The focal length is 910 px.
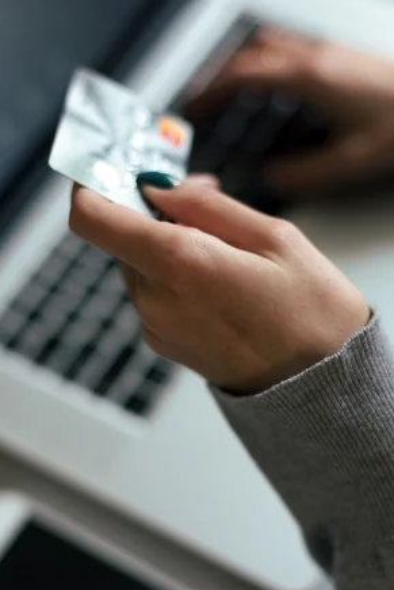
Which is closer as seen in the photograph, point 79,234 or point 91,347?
point 79,234

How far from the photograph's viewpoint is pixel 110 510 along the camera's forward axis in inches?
20.6

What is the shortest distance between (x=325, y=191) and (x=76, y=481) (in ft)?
0.84

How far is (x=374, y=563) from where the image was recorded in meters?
0.41

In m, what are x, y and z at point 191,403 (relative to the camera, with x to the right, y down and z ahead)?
(0.00, 0.07, 0.54)

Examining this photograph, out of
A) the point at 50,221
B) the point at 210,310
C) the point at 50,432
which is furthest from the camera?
the point at 50,221

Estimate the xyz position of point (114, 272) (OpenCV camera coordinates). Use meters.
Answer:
(-0.05, -0.01, 0.60)

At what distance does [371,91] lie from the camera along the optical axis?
617mm

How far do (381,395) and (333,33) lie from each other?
1.31 ft

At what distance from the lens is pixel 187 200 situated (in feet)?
1.29

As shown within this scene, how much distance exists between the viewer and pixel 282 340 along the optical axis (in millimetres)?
371

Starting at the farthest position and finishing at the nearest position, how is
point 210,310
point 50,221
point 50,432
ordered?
point 50,221, point 50,432, point 210,310

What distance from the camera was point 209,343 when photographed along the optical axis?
375 mm

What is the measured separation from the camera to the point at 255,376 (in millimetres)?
378

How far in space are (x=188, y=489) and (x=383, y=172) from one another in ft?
0.82

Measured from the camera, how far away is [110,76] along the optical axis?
2.31 ft

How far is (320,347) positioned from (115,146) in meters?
0.13

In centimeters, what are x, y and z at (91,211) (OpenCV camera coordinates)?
(-4, -3, 36)

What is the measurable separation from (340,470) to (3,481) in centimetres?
24

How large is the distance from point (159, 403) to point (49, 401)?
0.07 metres

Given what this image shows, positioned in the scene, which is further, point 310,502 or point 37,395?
point 37,395

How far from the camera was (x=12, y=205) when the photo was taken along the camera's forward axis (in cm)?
64

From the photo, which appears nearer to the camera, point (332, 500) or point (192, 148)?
point (332, 500)
